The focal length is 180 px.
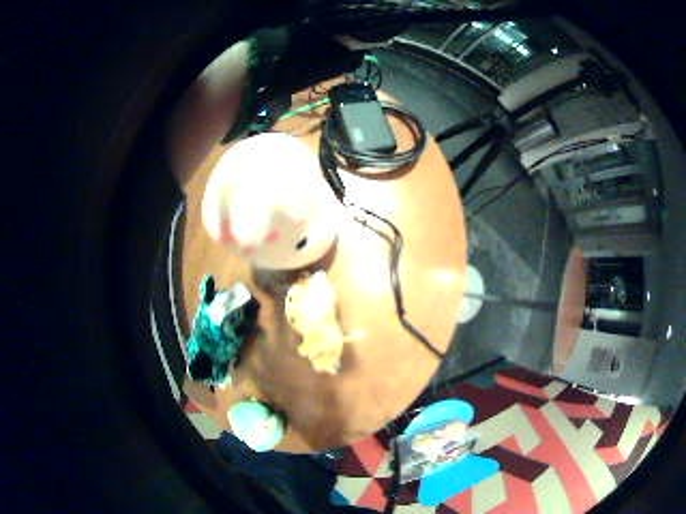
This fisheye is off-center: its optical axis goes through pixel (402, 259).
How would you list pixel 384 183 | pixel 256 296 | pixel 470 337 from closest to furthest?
pixel 256 296
pixel 384 183
pixel 470 337

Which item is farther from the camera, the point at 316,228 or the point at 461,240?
the point at 461,240

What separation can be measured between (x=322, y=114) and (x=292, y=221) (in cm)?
16.3

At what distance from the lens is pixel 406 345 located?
213mm

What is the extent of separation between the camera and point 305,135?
0.17m

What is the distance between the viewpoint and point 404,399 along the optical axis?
210 millimetres

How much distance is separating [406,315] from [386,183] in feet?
0.57

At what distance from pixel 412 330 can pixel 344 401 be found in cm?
14.2

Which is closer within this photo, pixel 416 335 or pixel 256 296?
pixel 256 296

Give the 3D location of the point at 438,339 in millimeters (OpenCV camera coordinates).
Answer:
(52, 115, 231)

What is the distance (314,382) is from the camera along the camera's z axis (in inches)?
6.62

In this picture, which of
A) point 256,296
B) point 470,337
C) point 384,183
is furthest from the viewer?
point 470,337

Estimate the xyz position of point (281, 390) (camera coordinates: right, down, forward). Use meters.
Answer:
(-0.158, 0.174, 0.150)

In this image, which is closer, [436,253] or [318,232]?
[318,232]

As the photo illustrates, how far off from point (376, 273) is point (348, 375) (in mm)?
140

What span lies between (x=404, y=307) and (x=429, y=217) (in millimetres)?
122

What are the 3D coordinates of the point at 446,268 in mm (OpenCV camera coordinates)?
(62, 13, 239)

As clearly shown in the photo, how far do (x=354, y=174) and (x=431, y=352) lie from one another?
0.26m

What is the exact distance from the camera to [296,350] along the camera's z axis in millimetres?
167

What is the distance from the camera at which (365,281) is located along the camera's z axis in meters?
0.20

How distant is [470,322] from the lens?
1.34m

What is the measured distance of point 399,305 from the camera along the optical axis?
208 mm

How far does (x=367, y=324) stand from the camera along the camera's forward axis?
0.20 meters
